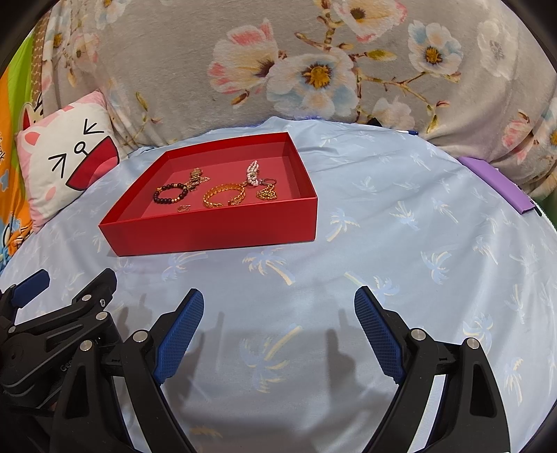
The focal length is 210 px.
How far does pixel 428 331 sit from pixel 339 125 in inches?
18.58

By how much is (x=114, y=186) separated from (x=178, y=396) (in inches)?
18.56

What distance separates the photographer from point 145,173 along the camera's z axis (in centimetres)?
28.5

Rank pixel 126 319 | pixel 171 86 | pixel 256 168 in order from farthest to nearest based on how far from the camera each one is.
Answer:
pixel 171 86 → pixel 256 168 → pixel 126 319

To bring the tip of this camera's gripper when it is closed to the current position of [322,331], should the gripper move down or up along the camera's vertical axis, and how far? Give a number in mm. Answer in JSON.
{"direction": "down", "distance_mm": 33}

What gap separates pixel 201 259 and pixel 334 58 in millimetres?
491

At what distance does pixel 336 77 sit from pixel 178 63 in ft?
1.27

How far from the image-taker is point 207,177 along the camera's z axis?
34.7 cm

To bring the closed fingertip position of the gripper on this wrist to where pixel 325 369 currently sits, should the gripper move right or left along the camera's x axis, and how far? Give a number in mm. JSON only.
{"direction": "right", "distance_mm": 29}

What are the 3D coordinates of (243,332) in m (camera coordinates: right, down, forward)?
(-0.027, 0.071, 0.145)

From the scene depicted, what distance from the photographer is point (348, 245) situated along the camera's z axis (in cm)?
20.6

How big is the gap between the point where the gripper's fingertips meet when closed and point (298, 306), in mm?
38

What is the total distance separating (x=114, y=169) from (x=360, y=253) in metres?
0.59

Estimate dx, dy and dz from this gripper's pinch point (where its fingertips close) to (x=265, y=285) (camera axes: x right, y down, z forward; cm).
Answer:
(-1.3, 0.6, 4.8)

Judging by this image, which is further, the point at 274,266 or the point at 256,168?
the point at 256,168

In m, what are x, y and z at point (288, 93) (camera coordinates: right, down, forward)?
(0.019, -0.341, 0.443)

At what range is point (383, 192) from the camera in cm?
28.3

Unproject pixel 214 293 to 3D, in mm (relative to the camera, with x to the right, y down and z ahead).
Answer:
(-55, 50, 172)

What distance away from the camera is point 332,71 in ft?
1.26

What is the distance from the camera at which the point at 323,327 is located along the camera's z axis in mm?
144

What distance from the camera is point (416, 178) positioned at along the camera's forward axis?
0.32 m

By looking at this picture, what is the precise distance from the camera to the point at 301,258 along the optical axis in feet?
0.65

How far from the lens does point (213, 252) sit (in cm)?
21.1

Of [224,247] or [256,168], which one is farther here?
[256,168]

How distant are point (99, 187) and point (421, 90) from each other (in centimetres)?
84.4

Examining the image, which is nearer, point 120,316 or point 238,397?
point 238,397

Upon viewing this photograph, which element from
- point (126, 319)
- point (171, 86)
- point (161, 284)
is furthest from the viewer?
point (171, 86)
